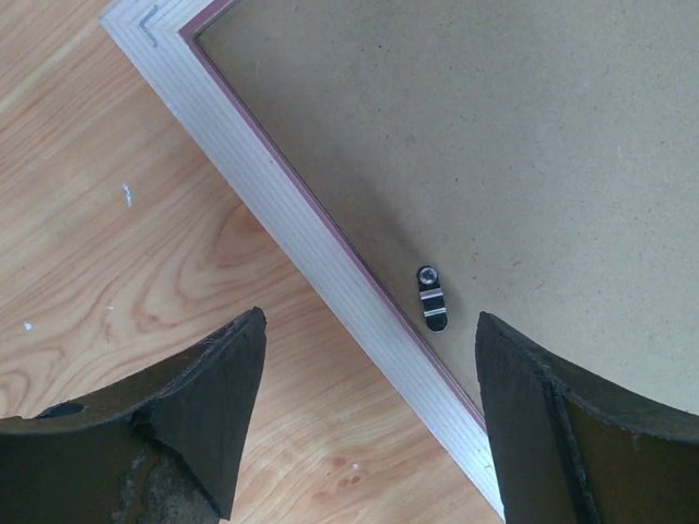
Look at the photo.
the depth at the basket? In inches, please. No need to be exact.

not in this picture

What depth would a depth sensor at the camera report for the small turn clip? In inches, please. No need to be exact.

6 in

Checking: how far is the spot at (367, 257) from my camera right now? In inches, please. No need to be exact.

6 in

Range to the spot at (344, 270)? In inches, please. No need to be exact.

6 in

